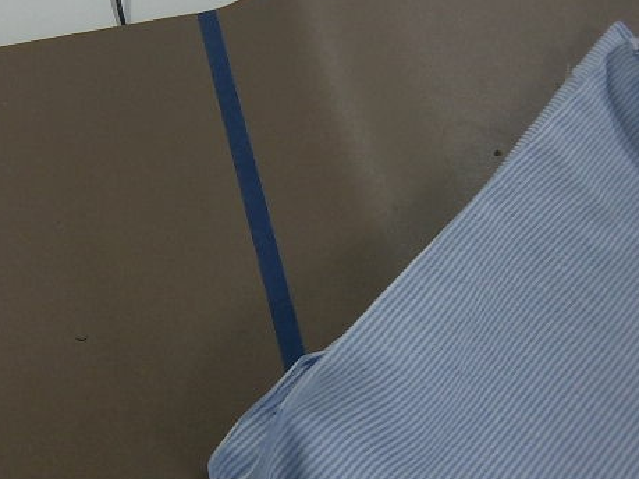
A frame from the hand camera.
What's the depth to pixel column 522, row 294?
28.9 centimeters

Along the viewing direction, how far away is pixel column 209, row 391?
26.7 centimeters

how far is pixel column 411, row 276 from pixel column 74, row 432 in real life
15.2 centimeters

What's the distance between pixel column 279, row 38 and pixel column 209, row 391?
18.2 centimeters

